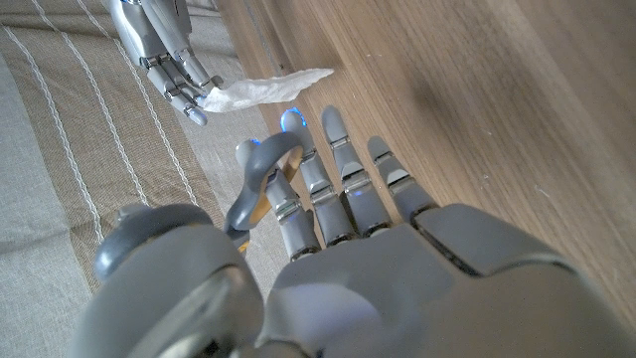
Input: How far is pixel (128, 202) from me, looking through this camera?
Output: 58.2 centimetres.
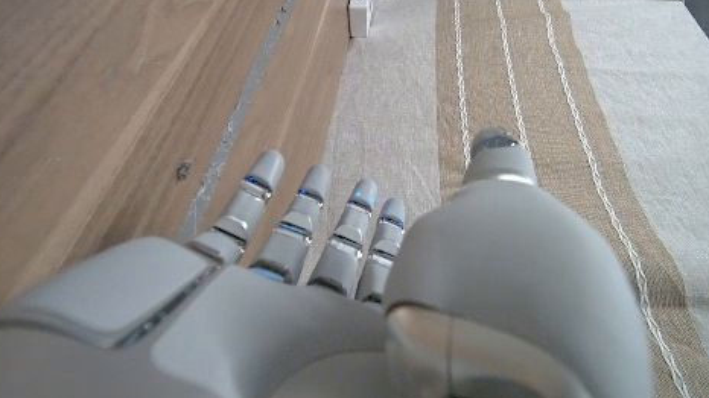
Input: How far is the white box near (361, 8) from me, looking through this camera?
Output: 81.1 centimetres.
